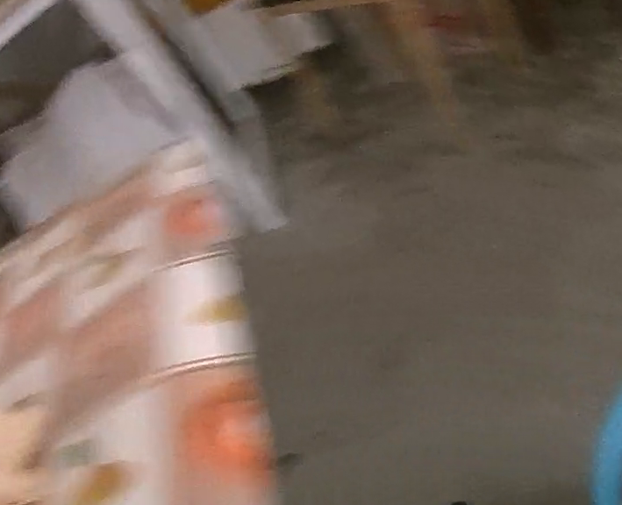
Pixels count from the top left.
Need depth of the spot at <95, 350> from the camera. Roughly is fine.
approximately 336 millimeters
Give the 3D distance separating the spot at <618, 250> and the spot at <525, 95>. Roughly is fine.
approximately 523 millimeters
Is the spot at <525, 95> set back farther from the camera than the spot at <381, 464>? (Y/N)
Y
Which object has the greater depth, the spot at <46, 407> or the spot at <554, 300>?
the spot at <554, 300>
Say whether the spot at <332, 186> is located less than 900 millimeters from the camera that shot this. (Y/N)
N
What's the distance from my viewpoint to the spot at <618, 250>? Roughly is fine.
approximately 768 millimeters
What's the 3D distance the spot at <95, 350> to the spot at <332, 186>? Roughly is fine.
approximately 935 millimeters
